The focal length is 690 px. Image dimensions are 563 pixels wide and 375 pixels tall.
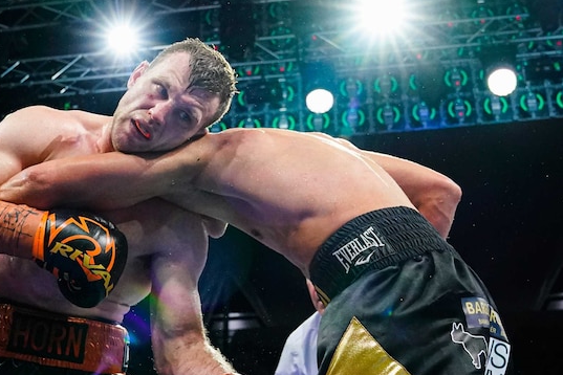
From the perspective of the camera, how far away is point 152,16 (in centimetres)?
514

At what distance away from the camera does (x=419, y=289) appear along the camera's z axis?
1299 mm

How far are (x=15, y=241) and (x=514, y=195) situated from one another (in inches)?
219

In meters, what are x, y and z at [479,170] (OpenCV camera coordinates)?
(1.71, -0.15, 6.18)

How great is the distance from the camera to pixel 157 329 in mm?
1765

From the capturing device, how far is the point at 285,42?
547cm

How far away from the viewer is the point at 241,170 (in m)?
1.57

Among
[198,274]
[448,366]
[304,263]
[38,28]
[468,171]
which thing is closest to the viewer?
[448,366]

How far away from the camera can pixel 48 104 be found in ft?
19.0

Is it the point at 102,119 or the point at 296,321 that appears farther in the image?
the point at 296,321

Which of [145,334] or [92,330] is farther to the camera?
[145,334]

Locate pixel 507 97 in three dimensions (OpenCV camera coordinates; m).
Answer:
(1.83, -0.73, 5.82)

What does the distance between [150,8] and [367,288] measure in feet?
14.1

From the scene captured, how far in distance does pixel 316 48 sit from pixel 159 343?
13.3 feet

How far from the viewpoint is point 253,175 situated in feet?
5.08

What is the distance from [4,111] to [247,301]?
2.87 m

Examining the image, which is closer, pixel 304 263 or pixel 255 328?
pixel 304 263

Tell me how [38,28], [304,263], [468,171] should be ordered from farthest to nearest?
[468,171], [38,28], [304,263]

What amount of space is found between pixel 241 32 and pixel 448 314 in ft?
13.2

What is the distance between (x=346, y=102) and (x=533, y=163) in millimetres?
1777

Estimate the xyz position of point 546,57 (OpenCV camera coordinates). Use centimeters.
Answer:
(204, -101, 556)

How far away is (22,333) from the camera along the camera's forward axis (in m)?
1.60

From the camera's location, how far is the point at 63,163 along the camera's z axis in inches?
62.3
